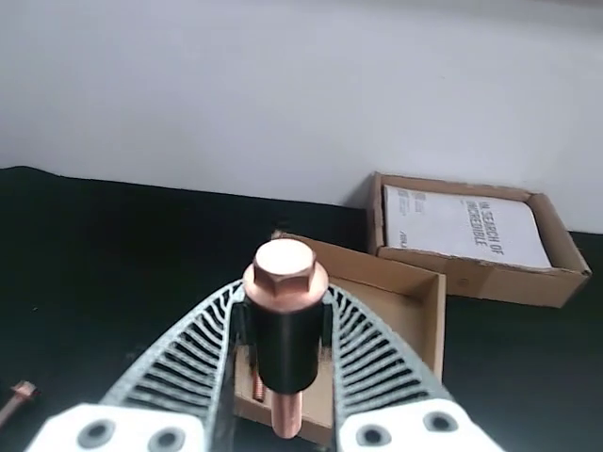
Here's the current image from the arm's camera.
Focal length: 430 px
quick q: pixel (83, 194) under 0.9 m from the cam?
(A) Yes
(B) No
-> (A)
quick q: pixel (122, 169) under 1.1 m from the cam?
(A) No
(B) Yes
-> (B)
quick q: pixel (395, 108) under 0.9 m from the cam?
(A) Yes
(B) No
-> (A)
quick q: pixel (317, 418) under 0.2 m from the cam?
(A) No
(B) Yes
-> (A)
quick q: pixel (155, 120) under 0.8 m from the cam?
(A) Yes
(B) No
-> (A)
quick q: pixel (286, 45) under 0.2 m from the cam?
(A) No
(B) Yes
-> (A)
